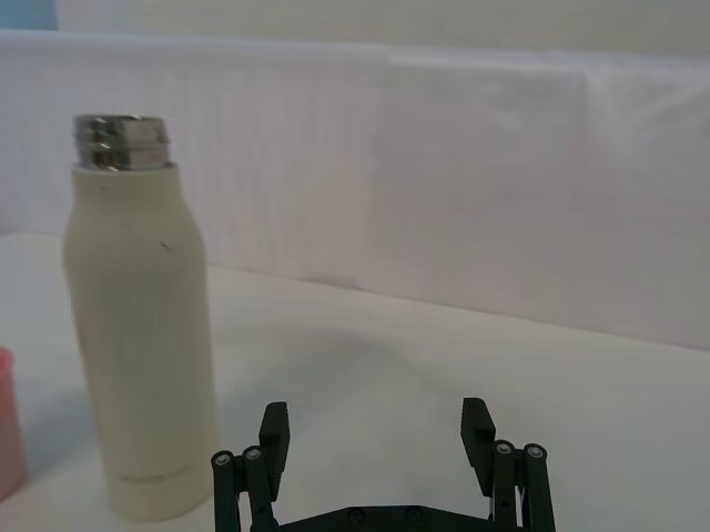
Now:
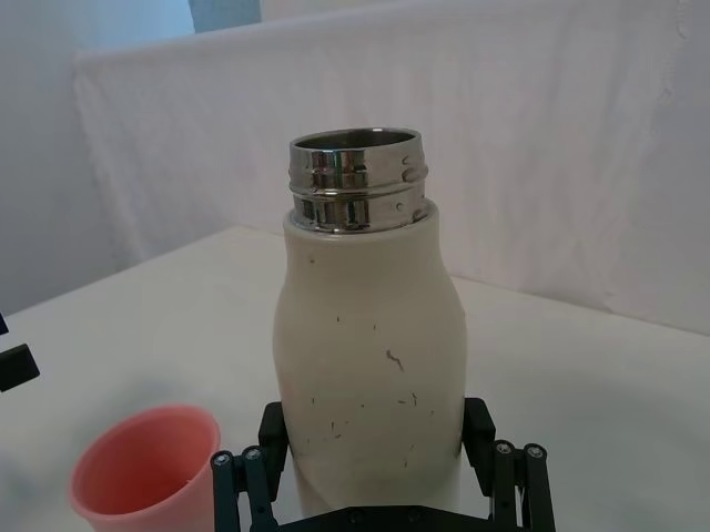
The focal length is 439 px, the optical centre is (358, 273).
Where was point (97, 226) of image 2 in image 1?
out of view
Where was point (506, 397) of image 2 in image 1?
[274, 346]
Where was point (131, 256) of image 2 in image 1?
out of view
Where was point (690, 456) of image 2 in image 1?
[388, 365]
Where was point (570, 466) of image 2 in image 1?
[312, 380]
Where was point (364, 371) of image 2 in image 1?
[120, 239]
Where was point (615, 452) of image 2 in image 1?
[343, 370]
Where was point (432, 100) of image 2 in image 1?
[220, 121]
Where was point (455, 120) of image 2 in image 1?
[239, 138]
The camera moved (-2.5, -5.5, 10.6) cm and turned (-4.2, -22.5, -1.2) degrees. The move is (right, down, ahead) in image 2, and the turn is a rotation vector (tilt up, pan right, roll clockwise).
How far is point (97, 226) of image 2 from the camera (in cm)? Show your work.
In image 1: out of view, so can't triangulate
Estimated depth ≈ 90.3 cm
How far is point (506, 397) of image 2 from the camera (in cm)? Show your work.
In image 1: (274, 346)
Lens distortion: small
Without the rotation = (274, 346) rotated by (4.2, 22.5, 1.2) degrees = (448, 313)
Shift in y = 313 - 397 = -84 px
Pixels from centre = 313 - 273 = 40 px
Depth = (focal length * move down - pixels from centre * move ahead) / shift = (439 * (-5.5) - 40 * 10.6) / (-84) = (-2414.5 - 424) / (-84) = -2838.5 / (-84) = 33.8 cm
